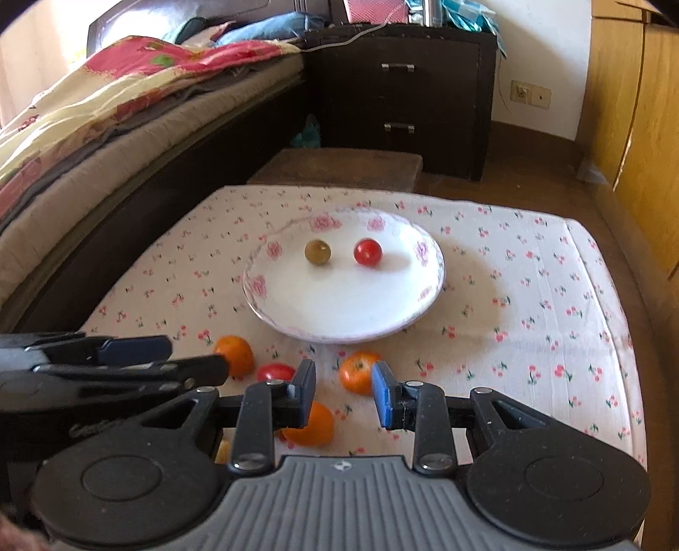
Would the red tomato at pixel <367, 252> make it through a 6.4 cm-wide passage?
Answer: Yes.
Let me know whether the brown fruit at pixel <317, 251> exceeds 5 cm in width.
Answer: No.
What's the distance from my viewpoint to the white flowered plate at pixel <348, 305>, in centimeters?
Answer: 28.8 cm.
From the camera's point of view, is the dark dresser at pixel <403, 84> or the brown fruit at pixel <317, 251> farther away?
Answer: The dark dresser.
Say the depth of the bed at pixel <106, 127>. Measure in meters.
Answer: 0.324 m.
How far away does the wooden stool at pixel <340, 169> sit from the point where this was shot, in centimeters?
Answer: 50.1 cm.
